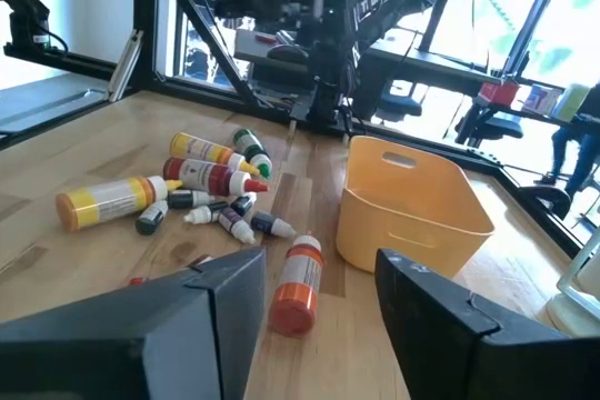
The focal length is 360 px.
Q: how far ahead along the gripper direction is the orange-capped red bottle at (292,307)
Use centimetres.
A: 11.9 cm
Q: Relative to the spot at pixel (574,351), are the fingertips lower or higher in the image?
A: higher
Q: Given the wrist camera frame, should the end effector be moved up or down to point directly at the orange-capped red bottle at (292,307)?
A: down
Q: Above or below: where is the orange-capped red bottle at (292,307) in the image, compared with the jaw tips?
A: below
